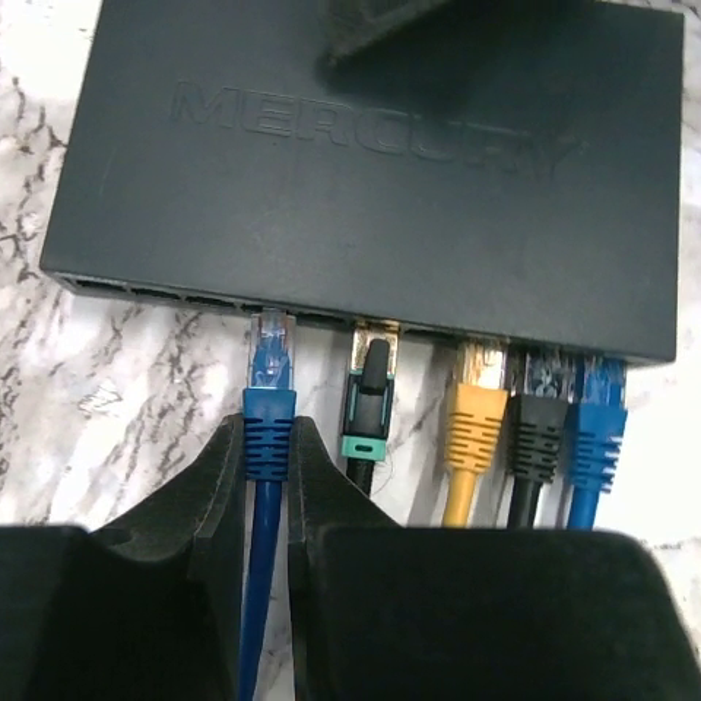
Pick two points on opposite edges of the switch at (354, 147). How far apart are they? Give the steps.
Real span ≈ 15.7 cm
Edge pixels: (77, 111), (679, 190)
Span in the image = √((679 − 77)² + (190 − 111)²) = 607 px
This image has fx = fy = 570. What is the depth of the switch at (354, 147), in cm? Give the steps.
Distance from the camera = focal length × real span / span in the image = 570 × 15.7 / 607 = 14.7 cm
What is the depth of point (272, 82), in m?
0.149
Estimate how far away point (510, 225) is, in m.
0.144
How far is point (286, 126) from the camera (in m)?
0.146
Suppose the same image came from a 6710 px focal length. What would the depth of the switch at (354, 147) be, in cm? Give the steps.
Distance from the camera = focal length × real span / span in the image = 6710 × 15.7 / 607 = 173.6 cm
